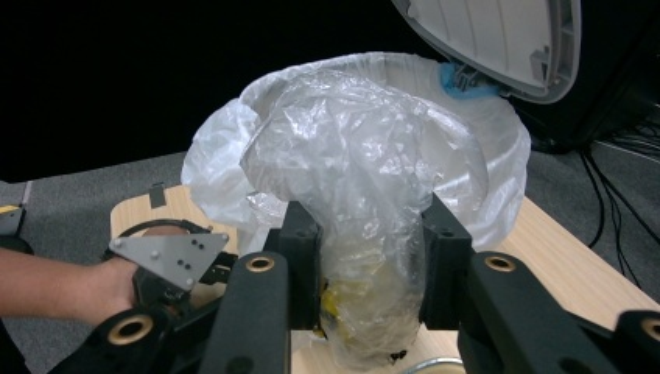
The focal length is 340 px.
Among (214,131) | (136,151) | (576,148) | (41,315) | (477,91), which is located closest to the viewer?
(214,131)

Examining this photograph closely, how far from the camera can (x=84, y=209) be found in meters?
1.312

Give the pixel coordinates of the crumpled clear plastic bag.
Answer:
(366,234)

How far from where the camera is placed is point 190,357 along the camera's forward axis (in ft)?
0.215

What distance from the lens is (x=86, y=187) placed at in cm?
138.9

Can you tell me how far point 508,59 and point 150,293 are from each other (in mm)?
352

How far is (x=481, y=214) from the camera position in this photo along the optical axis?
0.755 feet

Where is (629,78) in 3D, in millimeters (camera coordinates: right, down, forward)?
(1210, -435, 1355)

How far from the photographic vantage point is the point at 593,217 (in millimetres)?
1361

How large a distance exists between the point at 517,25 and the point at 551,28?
1.68 inches

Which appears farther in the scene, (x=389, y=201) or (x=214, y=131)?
(x=214, y=131)

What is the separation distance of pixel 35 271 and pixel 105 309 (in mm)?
80

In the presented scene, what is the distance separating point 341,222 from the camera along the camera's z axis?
88 mm

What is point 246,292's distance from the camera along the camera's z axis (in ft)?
0.213

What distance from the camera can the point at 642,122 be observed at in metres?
1.806

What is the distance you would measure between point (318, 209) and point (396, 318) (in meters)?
0.036

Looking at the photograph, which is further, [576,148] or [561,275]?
[576,148]

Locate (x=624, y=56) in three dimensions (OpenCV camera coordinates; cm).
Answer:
(111.7, -49.0, 127.1)
